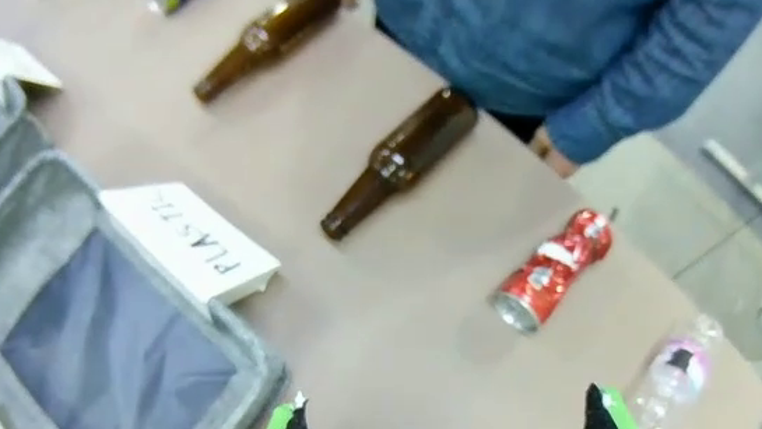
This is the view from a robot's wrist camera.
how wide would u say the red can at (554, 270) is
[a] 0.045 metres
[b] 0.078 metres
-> a
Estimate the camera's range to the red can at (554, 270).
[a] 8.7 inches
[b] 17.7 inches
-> b
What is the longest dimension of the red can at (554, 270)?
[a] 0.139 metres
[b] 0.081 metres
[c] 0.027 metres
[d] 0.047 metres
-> a
